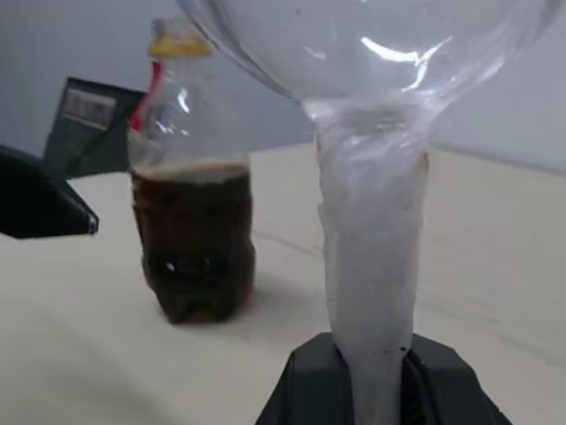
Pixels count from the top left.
Query: Camera stays still; the bottle moves. Right or left to be horizontally centred?
Result: right
Query: Does the drink measure under 13 cm across?
Result: yep
Query: Could you work out how the bottle at (189, 161) must move to reach the drink at (192, 208), in terms of the camera's left/right, up/down and forward/back? Use centimetres.
Result: 0.0 cm to the right; 2.2 cm down; 0.7 cm forward
